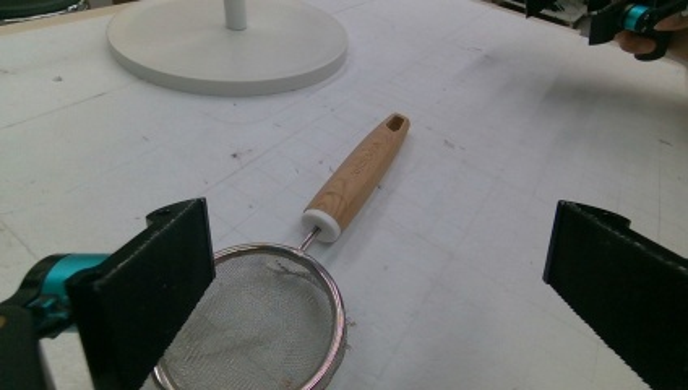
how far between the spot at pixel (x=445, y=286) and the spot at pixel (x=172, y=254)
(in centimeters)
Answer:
13 cm
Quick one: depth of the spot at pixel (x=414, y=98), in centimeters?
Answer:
30 cm
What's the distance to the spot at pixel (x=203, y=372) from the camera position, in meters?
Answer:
0.13 m
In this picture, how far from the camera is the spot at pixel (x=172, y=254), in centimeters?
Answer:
8 cm
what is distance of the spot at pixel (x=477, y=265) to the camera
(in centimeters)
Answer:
18 cm
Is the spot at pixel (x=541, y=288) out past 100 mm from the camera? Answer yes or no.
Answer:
yes
